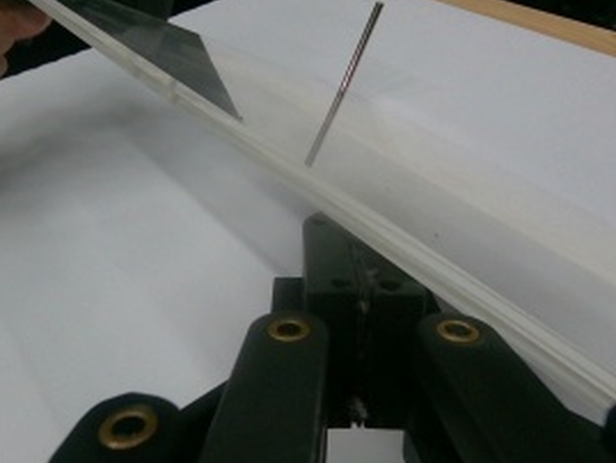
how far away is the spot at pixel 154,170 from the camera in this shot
327 millimeters.
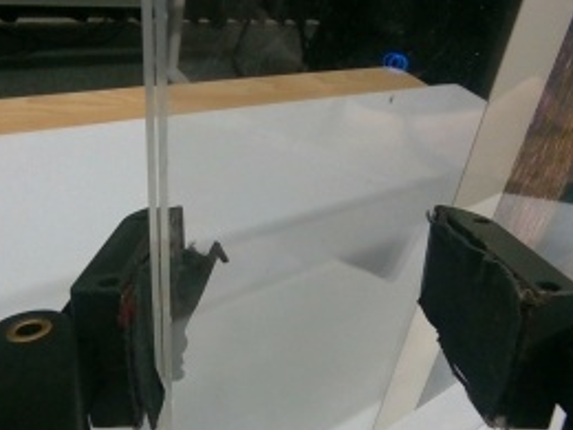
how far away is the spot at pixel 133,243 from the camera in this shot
83 millimeters.
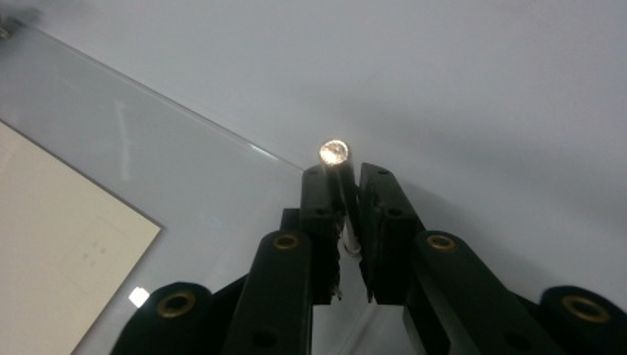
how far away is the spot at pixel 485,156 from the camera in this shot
125 millimeters.
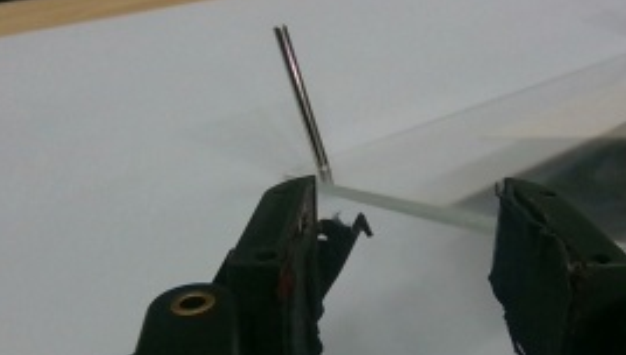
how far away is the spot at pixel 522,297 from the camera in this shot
86 millimeters.
